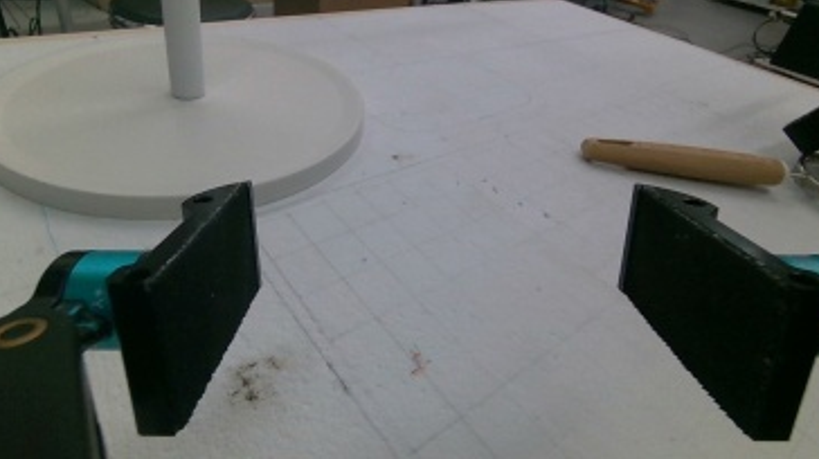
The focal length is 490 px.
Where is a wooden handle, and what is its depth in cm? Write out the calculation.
Pixel: (700, 163)
Endpoints: (581, 149), (784, 174)
Span in the image = √((784 - 581)² + (174 - 149)²) = 205 px
Actual span ≈ 12.5 cm
Depth = focal length · actual span / span in the image = 490 · 12.5 / 205 = 29.9 cm
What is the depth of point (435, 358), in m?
0.18
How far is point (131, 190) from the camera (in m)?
0.21
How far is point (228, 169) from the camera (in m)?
0.23
